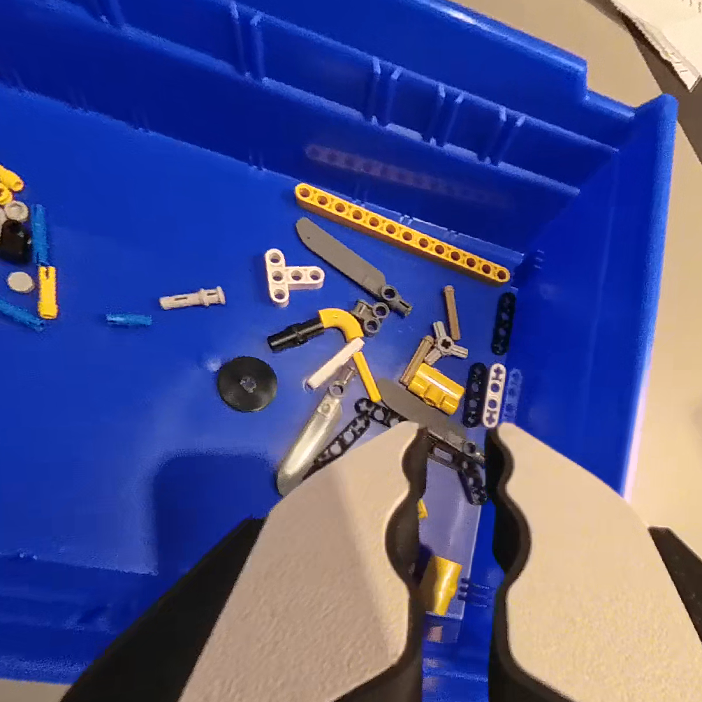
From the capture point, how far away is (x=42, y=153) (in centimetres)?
27.7

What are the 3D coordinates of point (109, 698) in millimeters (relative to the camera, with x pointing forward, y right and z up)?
(66, -28, -41)

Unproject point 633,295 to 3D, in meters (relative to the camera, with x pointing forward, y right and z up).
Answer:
(0.183, 0.096, 0.018)

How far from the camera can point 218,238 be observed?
27.4 cm

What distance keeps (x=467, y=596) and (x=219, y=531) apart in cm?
11.1

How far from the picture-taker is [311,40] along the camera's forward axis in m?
0.217

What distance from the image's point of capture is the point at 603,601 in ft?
0.230

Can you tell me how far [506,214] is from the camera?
26.6 centimetres

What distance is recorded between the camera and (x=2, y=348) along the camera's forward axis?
0.253 metres

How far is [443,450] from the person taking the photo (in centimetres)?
25.6

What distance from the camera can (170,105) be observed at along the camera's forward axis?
0.267 m

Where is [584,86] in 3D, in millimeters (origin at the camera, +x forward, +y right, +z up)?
(200, 81, 87)

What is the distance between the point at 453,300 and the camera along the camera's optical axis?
0.271m

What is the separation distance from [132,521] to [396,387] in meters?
0.122
